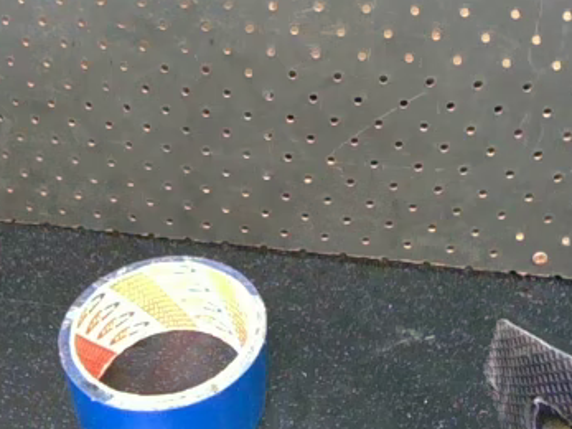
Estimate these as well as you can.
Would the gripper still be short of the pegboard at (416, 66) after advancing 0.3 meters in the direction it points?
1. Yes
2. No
2
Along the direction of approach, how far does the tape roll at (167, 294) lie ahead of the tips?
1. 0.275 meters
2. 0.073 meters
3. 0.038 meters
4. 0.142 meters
4
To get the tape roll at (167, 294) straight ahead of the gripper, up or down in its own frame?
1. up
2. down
2
